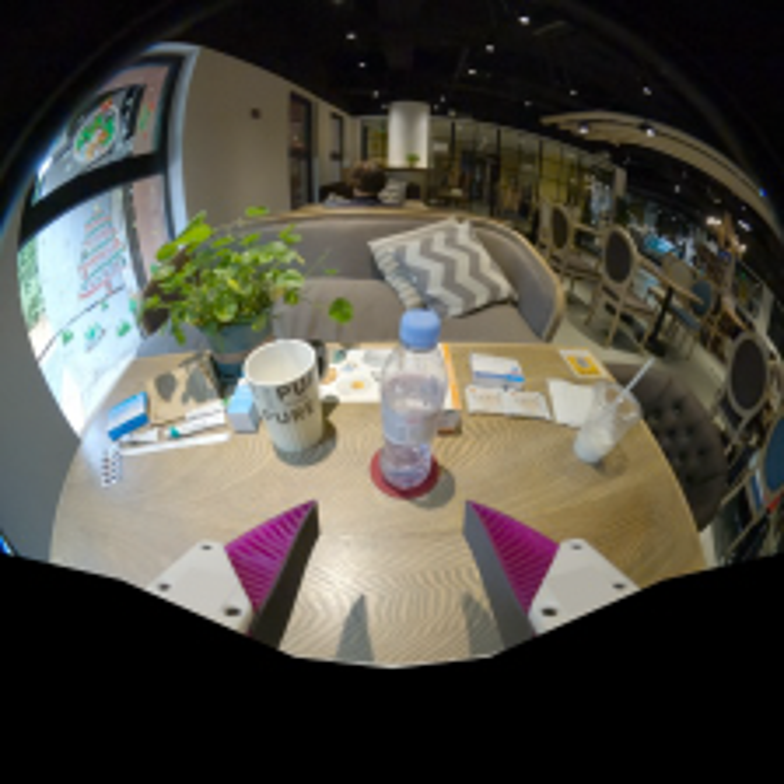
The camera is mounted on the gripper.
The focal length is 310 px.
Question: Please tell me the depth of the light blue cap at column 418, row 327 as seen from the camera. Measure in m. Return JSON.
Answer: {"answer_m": 0.227}

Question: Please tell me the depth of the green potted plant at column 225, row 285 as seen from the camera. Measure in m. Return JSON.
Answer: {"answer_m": 0.387}

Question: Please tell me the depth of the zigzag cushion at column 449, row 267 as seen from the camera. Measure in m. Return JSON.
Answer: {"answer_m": 1.133}

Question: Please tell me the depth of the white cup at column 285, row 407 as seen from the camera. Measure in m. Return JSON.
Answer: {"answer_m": 0.336}

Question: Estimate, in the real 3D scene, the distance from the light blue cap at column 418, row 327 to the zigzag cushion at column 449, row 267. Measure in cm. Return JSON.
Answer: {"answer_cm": 102.7}

